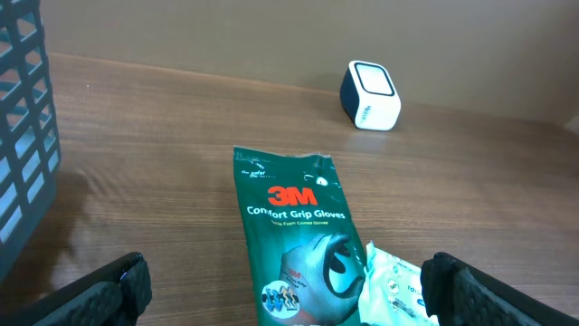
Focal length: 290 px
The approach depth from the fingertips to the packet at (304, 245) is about 5.9 inches.
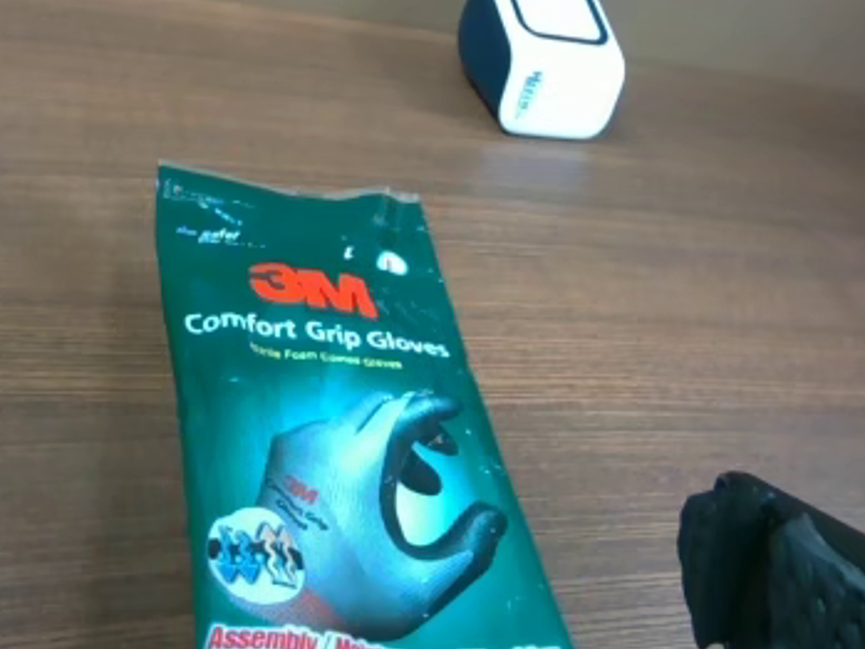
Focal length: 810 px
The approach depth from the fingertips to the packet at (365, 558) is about 4.3 inches.
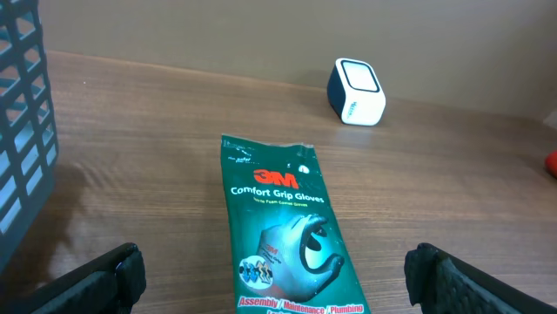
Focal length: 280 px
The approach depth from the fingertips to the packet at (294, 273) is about 4.3 inches.
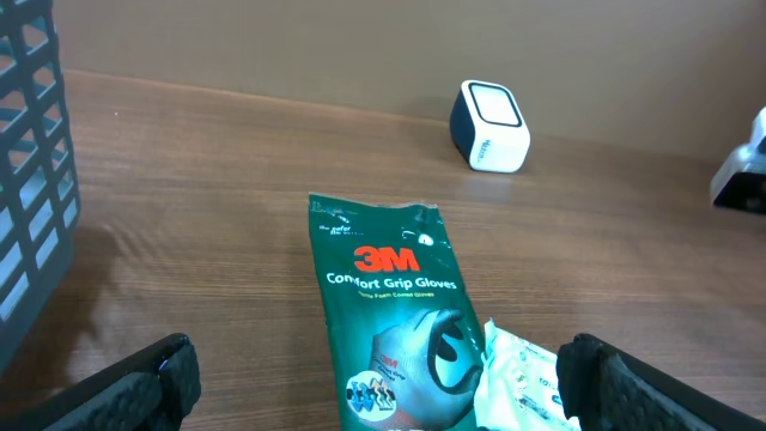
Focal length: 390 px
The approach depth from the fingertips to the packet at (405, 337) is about 5.6 inches.
